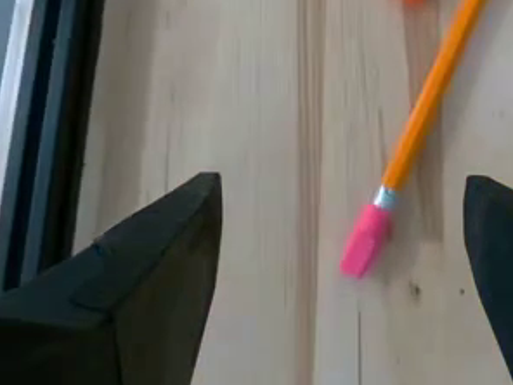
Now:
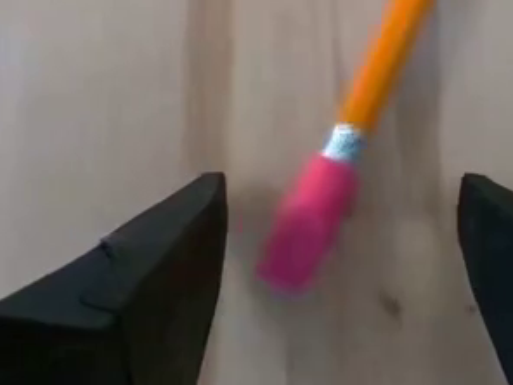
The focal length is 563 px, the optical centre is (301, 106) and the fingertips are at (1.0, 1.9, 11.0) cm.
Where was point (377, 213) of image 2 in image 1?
[407, 239]
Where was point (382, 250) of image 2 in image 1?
[410, 259]
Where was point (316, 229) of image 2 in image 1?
[370, 249]
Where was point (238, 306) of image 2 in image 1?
[329, 290]
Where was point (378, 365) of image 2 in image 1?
[408, 324]
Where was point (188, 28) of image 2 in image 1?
[297, 139]
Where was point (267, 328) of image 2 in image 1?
[345, 301]
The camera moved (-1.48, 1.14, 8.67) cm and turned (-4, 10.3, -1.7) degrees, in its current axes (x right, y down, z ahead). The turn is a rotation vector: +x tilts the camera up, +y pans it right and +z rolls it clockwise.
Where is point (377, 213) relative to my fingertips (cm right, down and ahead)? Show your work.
Match in image 1: (407, 239)
Lens distortion: small
Corrected for the turn = (407, 239) rotated by (4, -10.3, 1.7) degrees = (301, 198)
Parallax in x = 301 - 377 = -76 px
Pixels from centre = 301 - 301 = 0 px
Depth = (focal length * move right - pixels from centre * move ahead) / parallax = (563 * (-1.48) - 0 * 8.67) / (-76) = (-833.24 - 0) / (-76) = -833.24 / (-76) = 11.0 cm
Right of the camera = (x - centre x) * depth / focal length = (377 - 301) * 11.0 / 563 = 1.5 cm
Down from the camera = (y - centre y) * depth / focal length = (213 - 106) * 11.0 / 563 = 2.1 cm
Offset = (right, down, depth) - fingertips = (1.5, 2.1, 11.0) - (1.0, 1.9, 11.0) = (0.5, 0.2, 0.0) cm
Between the fingers? yes
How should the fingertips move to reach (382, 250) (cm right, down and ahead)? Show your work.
Match in image 1: (410, 259)
Lens distortion: small
Corrected for the turn = (410, 259) rotated by (4, -10.3, 1.7) degrees = (303, 217)
Parallax in x = 303 - 382 = -79 px
Pixels from centre = 303 - 301 = 2 px
Depth = (focal length * move right - pixels from centre * move ahead) / parallax = (563 * (-1.48) - 2 * 8.67) / (-79) = (-833.24 - 17.34) / (-79) = -850.58 / (-79) = 10.8 cm
Right of the camera = (x - centre x) * depth / focal length = (382 - 301) * 10.8 / 563 = 1.6 cm
Down from the camera = (y - centre y) * depth / focal length = (250 - 106) * 10.8 / 563 = 2.8 cm
Offset = (right, down, depth) - fingertips = (1.6, 2.8, 10.8) - (1.0, 1.9, 11.0) = (0.6, 0.9, -0.2) cm
Between the fingers? yes
